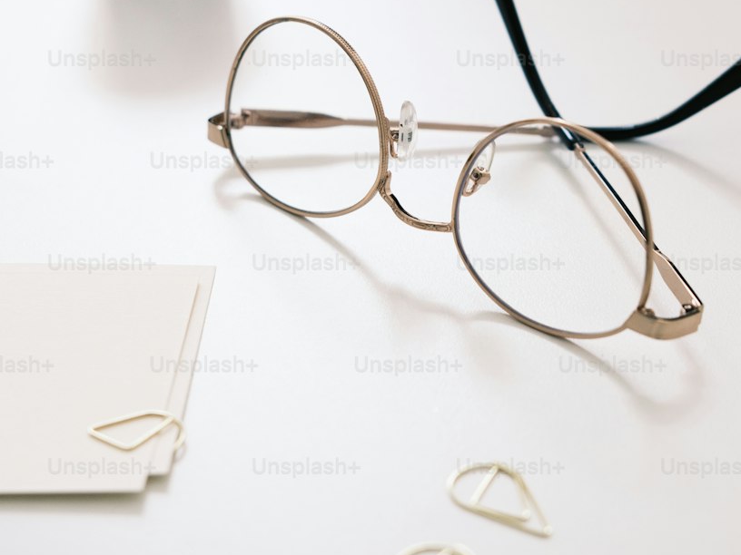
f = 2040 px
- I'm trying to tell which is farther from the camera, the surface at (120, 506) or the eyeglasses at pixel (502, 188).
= eyeglasses at pixel (502, 188)
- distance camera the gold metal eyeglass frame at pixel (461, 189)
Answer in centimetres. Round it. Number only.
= 48
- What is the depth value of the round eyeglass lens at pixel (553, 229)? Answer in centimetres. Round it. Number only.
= 50
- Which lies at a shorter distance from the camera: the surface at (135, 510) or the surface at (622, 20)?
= surface at (135, 510)
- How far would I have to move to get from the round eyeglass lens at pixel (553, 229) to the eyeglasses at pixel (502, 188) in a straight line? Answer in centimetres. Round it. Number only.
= 2
